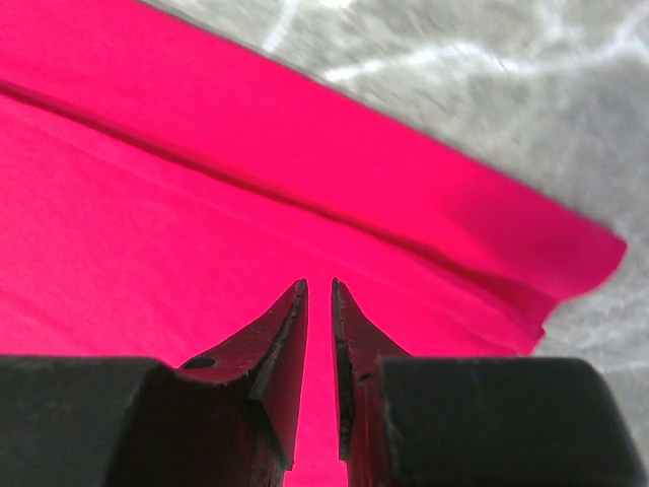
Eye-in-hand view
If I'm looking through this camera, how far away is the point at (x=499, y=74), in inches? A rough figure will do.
Looks like 7 inches.
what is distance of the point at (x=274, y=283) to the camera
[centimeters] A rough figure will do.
Estimated at 25 centimeters.
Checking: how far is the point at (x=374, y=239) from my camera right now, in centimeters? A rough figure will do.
It's 22 centimeters away.
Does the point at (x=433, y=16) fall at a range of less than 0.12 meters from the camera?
no
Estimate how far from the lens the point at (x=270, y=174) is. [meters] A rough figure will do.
0.22 meters.
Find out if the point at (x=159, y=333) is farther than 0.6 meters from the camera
no
